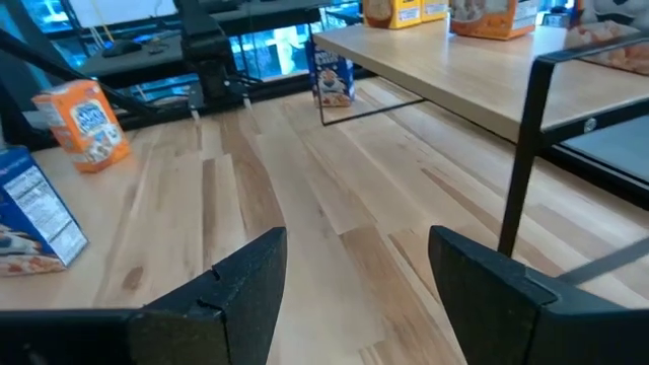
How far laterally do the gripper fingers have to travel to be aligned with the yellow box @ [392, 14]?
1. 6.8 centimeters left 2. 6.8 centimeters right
2
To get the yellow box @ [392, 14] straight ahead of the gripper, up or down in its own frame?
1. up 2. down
1
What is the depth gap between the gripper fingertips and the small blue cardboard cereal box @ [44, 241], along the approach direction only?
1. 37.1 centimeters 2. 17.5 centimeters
2
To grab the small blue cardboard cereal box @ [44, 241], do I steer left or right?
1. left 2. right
1
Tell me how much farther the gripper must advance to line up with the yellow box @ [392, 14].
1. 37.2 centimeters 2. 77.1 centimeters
1
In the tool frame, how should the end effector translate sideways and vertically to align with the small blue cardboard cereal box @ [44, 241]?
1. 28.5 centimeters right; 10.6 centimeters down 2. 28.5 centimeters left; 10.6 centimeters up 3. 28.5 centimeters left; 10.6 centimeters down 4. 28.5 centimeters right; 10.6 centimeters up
3
